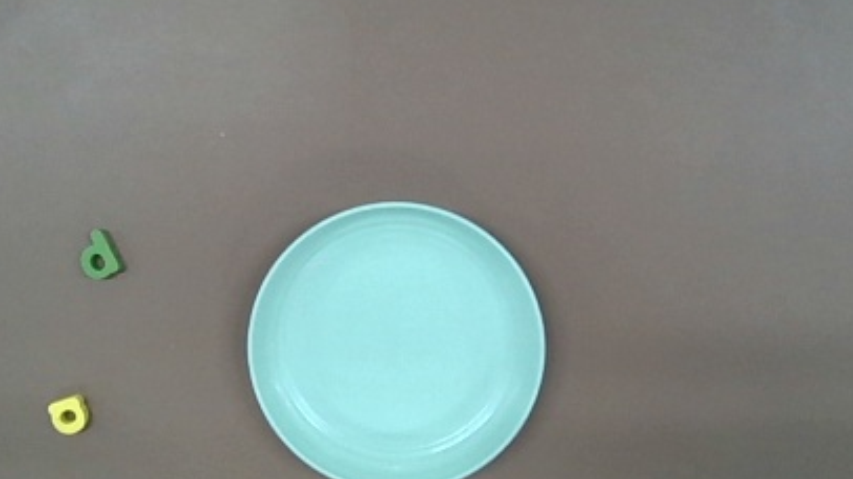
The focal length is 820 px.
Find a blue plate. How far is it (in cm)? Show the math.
Location: (398, 324)
Edge pixels: (293, 244), (499, 451)
Size in pixels = sqrt((499 - 293)**2 + (451 - 244)**2) = 292 px
Real size ~ 19.8 cm
Distance from the camera = focal length * real size / size in pixels = 820 * 19.8 / 292 = 55.6 cm
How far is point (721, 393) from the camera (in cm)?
56.2
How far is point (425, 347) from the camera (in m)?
0.563
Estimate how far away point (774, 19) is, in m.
0.535
